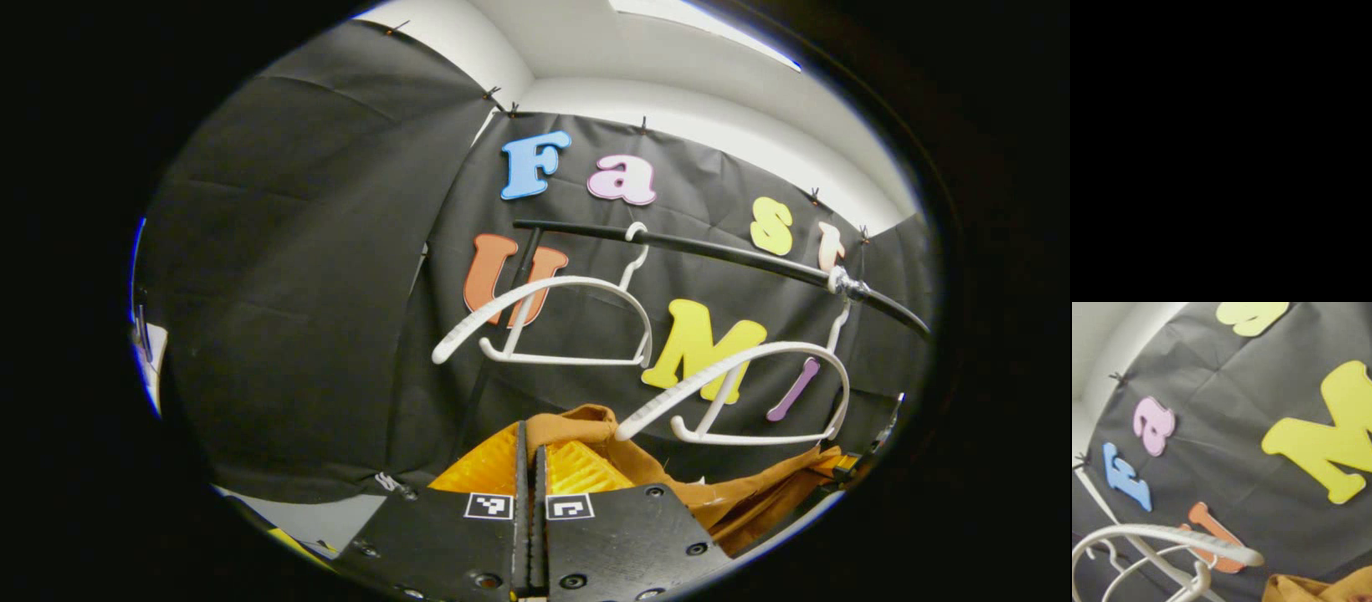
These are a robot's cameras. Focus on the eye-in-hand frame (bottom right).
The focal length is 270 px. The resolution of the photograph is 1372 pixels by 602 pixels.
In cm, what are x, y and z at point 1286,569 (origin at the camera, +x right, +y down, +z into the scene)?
(17.4, 41.0, 76.6)

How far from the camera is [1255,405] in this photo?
0.663 metres

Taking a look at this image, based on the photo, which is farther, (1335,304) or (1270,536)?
(1270,536)

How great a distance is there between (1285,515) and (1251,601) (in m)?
0.453

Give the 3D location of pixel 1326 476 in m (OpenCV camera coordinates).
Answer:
(0.263, 0.070, 0.631)

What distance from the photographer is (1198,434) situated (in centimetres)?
81.6

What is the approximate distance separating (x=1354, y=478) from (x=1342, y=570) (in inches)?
13.11

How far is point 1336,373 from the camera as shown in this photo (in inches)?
20.81

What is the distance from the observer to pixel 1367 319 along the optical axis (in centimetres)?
45.3

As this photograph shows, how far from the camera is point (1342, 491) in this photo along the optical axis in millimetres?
621

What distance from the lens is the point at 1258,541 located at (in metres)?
0.794

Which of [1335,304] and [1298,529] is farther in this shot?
[1298,529]

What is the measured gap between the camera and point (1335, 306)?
48.7 centimetres

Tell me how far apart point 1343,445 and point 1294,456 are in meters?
0.130

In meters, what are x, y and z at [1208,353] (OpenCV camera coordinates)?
(-0.080, -0.307, 0.730)

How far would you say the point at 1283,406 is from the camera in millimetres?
621

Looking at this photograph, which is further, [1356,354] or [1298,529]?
[1298,529]

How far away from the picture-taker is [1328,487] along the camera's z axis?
25.14 inches

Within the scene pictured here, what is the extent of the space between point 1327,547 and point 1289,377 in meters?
0.532

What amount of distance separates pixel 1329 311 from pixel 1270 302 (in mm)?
168

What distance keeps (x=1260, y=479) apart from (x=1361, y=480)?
0.275 meters
